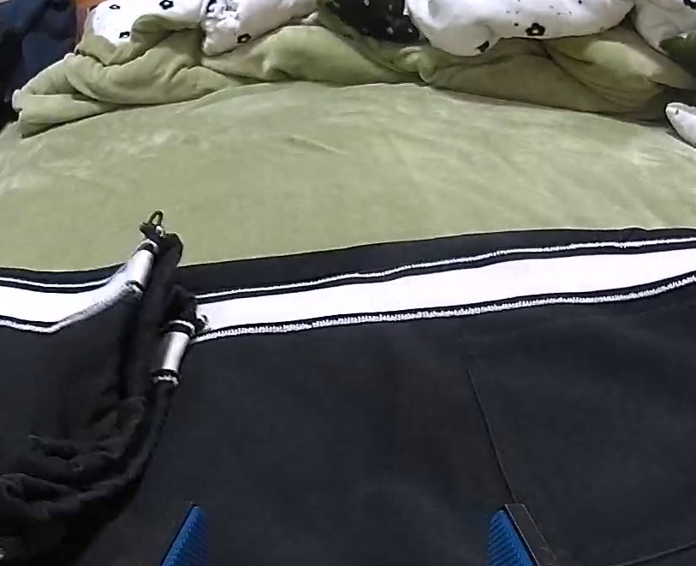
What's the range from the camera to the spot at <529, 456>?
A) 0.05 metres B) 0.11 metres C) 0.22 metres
C
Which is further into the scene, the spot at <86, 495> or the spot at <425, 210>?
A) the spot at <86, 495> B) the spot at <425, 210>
B
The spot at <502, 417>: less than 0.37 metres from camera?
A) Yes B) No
A
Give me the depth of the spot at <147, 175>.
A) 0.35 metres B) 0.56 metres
B
